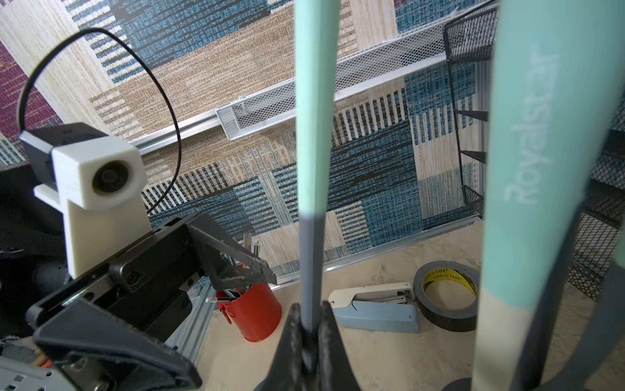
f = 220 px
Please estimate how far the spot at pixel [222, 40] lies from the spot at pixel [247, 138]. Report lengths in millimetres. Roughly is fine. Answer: 169
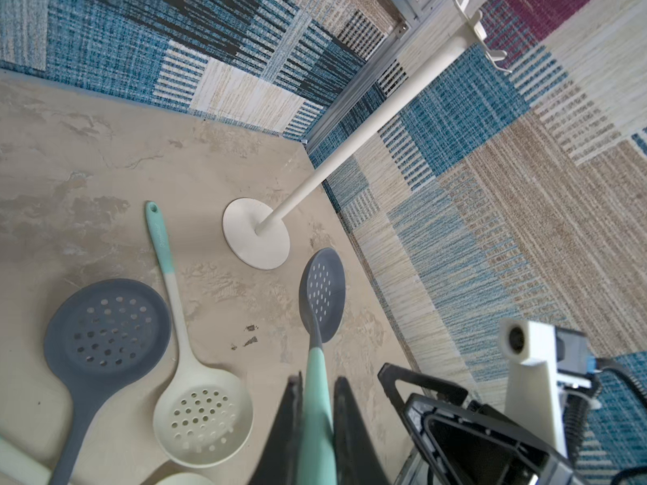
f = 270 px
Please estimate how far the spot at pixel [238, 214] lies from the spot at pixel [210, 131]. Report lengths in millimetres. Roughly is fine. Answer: 190
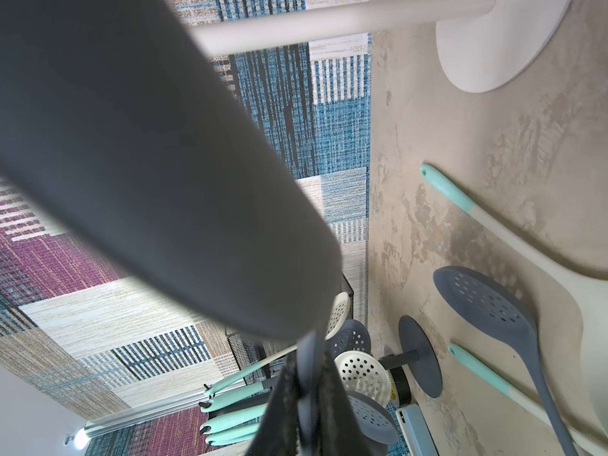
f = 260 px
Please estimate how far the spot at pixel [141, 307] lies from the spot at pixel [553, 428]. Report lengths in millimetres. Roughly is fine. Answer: 770
